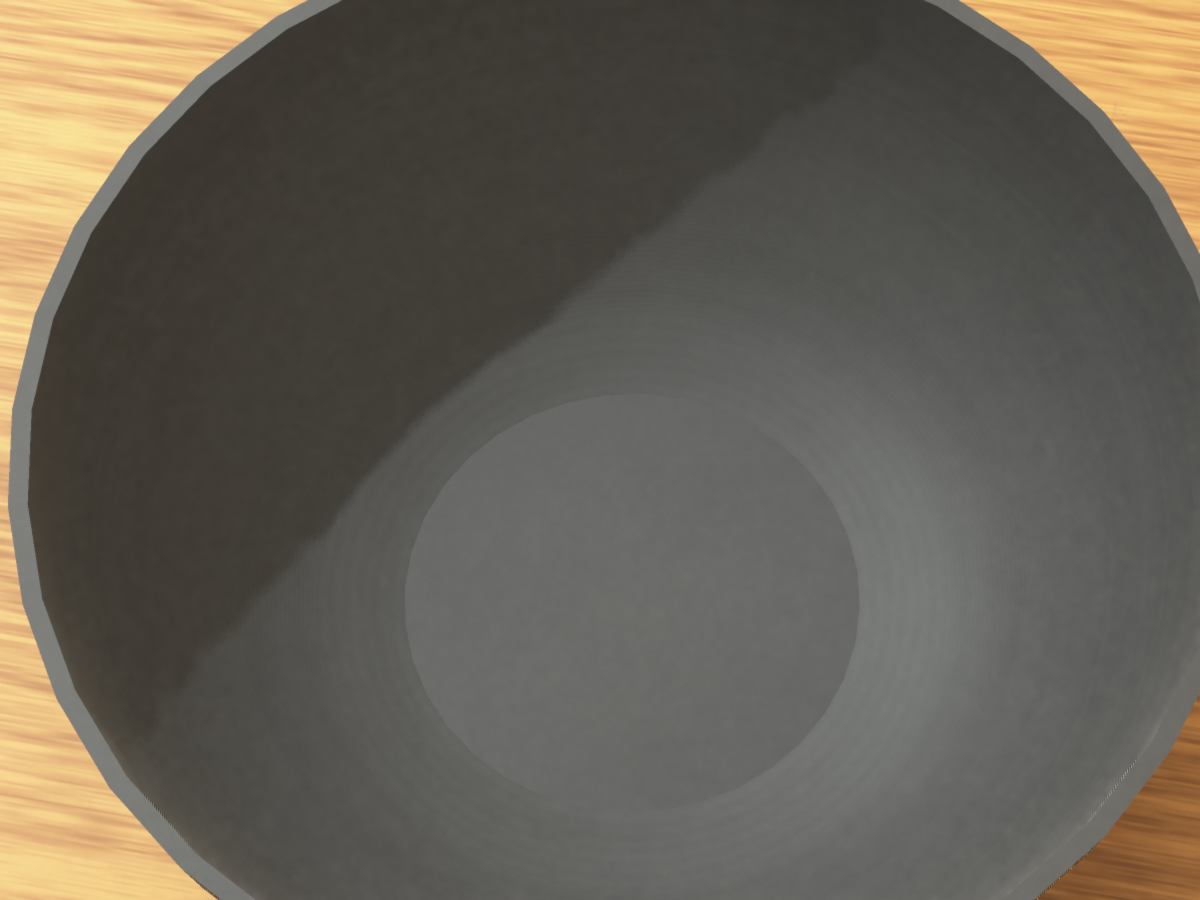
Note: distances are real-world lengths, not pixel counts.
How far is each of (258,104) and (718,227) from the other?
8.4cm

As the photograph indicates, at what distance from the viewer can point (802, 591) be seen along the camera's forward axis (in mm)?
612

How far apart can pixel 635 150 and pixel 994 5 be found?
3.24 inches

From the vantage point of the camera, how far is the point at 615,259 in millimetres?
630

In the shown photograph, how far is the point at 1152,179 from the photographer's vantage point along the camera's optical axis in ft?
1.884

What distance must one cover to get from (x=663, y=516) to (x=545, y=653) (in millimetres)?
32

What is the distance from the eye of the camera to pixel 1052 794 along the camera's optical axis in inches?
22.25

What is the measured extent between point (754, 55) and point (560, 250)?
4.8 cm

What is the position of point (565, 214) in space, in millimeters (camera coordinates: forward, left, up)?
(628, 6, 40)

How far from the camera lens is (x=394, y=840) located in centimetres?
58.6

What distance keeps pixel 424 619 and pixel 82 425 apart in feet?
0.226

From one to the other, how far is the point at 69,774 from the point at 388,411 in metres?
0.081

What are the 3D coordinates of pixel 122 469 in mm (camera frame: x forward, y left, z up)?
(588, 76, -3)

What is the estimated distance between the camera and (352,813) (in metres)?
0.587

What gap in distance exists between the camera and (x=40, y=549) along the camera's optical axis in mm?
554

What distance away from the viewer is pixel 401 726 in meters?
0.601

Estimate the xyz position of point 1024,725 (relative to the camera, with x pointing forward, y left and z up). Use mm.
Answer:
(584, -67, -44)

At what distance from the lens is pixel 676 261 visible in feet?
2.067
